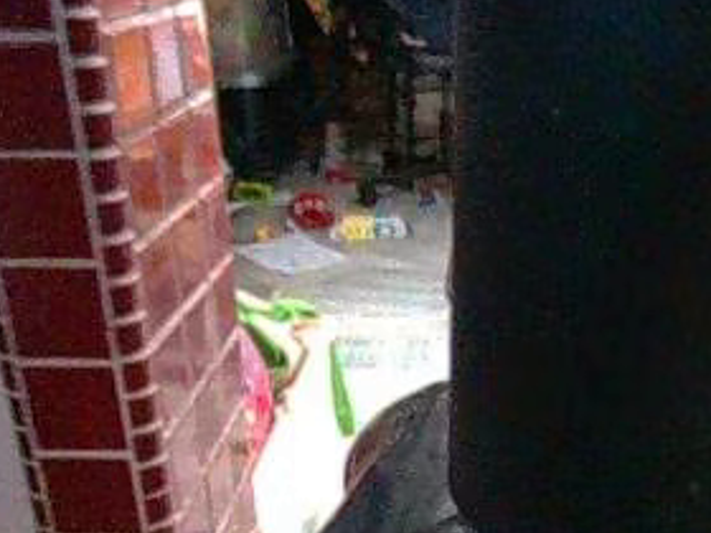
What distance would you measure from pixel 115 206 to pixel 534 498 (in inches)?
18.10

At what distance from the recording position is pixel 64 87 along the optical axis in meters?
0.474

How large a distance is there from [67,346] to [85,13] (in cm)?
15.7

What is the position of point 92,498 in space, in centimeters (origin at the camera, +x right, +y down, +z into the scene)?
(-13.6, 12.3, 55.2)

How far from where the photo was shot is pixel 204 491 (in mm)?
619

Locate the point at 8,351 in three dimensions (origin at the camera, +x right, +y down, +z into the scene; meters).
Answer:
(-0.167, 0.043, 0.527)

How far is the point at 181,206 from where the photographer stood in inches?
23.09

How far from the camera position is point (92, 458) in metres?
0.542

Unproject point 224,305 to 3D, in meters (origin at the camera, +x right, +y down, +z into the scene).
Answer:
(-0.081, 0.026, 0.671)

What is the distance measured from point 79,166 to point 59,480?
17.2 cm

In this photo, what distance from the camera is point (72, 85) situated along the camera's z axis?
474 mm

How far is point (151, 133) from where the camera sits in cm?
53.9

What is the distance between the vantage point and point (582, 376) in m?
0.054

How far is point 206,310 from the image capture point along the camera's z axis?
63.3 centimetres

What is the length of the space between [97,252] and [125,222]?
2.0 cm

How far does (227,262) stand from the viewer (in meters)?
0.678
